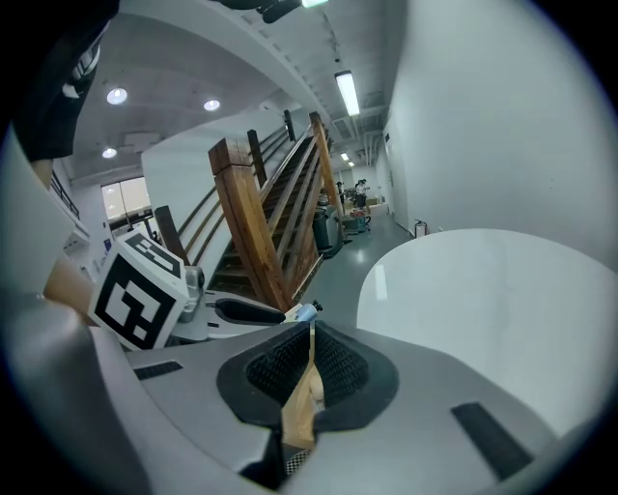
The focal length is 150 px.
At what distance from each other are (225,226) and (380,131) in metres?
4.336

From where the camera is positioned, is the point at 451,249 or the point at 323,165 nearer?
the point at 451,249

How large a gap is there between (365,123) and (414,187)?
260.0cm

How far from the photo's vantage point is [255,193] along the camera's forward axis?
76.4 centimetres

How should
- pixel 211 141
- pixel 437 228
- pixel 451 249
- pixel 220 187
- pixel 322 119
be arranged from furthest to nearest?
pixel 322 119 > pixel 211 141 > pixel 437 228 > pixel 220 187 > pixel 451 249

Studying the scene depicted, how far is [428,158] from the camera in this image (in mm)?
1100

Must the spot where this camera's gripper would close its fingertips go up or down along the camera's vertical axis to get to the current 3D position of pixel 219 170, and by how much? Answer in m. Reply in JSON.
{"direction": "up", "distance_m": 0.485}

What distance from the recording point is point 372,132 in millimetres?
3149

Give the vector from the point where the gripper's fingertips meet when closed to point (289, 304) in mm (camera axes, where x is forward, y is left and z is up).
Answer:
(892, 173, -309)

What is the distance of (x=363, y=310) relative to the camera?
18.0 cm

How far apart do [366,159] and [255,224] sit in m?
4.952

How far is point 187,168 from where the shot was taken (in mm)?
1551

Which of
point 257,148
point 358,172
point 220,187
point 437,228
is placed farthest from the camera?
point 358,172

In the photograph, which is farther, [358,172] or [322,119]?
[358,172]

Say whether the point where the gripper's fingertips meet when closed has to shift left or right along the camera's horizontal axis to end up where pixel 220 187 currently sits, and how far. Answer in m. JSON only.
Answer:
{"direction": "left", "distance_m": 0.498}

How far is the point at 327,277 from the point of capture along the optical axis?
5.817 ft

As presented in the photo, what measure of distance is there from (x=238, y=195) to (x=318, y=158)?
2043 mm

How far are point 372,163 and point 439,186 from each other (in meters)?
4.069

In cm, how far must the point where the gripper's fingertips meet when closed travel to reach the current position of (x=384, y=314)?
11.4

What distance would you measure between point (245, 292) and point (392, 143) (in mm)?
3525

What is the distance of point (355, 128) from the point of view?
3.062 m

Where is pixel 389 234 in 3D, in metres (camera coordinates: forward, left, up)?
(2.710, -1.480, 0.364)

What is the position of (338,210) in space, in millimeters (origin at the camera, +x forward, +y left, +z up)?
(2743, -457, 819)

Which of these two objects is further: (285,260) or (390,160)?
(390,160)

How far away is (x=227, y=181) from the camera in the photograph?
645mm

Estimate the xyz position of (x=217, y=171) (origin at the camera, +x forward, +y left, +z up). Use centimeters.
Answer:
(64.0, 51.5, 43.2)

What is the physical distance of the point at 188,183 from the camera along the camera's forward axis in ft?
5.229
